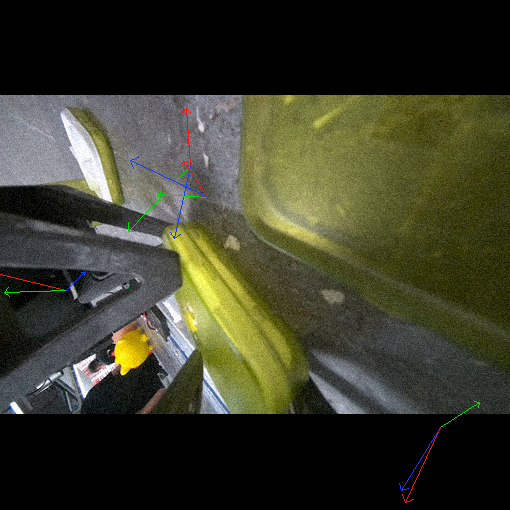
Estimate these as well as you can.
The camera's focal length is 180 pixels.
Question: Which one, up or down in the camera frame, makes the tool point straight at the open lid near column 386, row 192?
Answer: Aiming the end effector at the open lid near column 386, row 192 requires, in the camera image, a move up.

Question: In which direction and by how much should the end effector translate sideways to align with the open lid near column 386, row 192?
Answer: To be in line with the open lid near column 386, row 192, the fingertips should slide 3.2 centimeters right.

